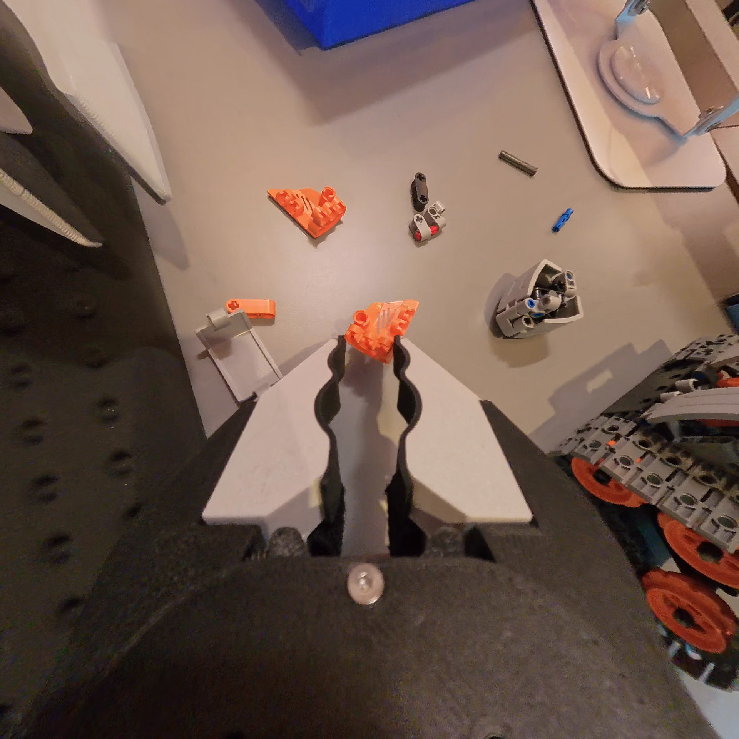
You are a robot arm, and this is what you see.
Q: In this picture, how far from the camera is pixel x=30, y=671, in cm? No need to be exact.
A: around 10 centimetres
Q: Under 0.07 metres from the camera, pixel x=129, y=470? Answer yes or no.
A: no
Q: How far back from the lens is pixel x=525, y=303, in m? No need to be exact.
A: around 0.17 metres
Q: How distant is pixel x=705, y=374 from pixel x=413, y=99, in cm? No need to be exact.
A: around 26 centimetres
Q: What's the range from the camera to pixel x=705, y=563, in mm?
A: around 139 millimetres
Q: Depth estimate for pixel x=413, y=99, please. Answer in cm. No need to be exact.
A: around 23 centimetres
